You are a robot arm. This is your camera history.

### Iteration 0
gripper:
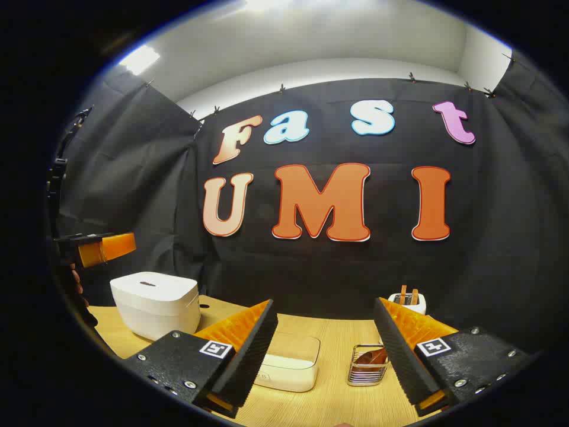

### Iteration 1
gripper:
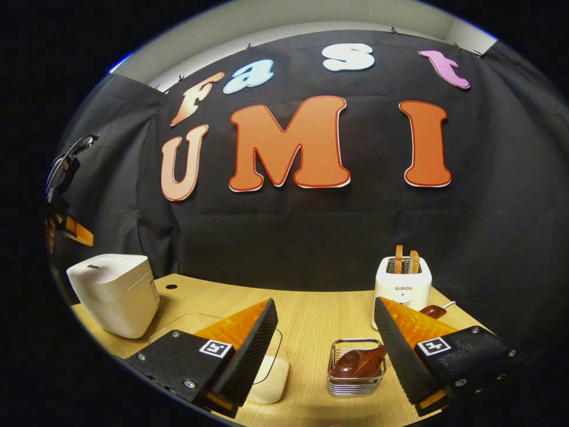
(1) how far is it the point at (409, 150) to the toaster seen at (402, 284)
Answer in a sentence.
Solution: I get 37.5 centimetres.
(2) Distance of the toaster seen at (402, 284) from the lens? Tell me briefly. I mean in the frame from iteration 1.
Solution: Depth: 26.6 centimetres.
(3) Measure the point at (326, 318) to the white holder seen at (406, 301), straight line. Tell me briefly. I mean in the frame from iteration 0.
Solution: Estimated: 32.3 centimetres.
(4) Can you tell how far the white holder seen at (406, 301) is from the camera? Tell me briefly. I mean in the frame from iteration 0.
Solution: Approximately 42.3 centimetres.
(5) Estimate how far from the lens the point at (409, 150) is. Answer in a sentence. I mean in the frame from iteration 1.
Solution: That's 38.8 centimetres.
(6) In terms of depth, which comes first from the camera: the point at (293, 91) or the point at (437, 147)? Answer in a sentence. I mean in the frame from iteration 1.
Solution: The point at (437, 147) is closer.
